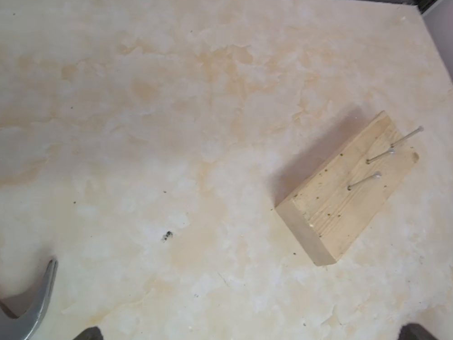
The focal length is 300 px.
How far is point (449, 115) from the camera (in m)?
0.541
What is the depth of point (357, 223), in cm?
33.9
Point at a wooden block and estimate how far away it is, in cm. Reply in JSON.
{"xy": [327, 213], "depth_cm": 32.7}
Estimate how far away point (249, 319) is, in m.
0.300
